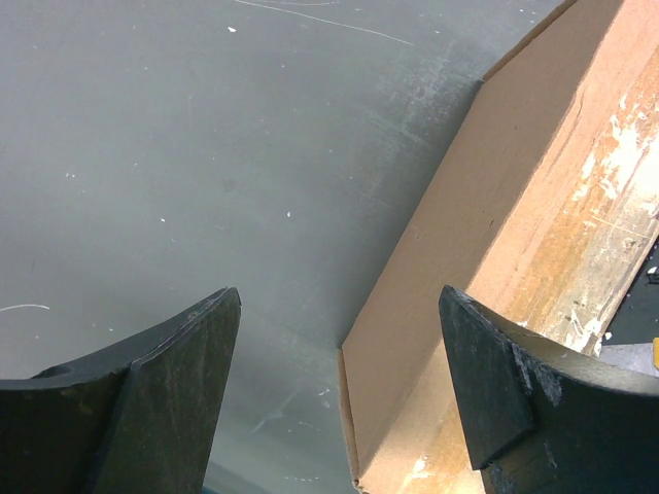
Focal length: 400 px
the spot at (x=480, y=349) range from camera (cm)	11
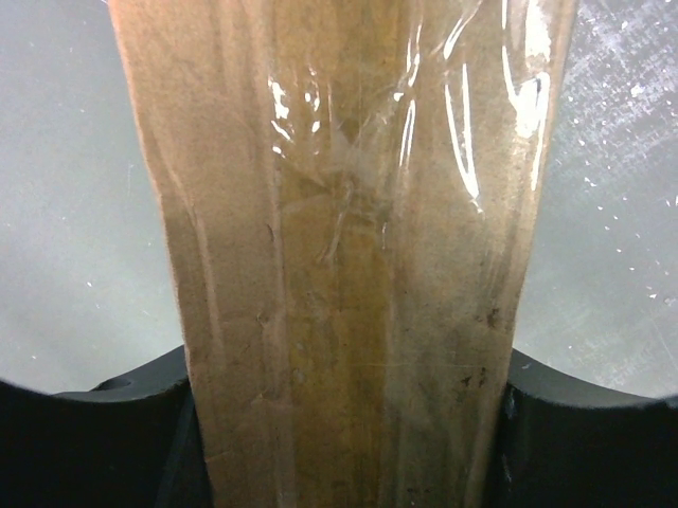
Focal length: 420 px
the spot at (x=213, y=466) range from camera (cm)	8
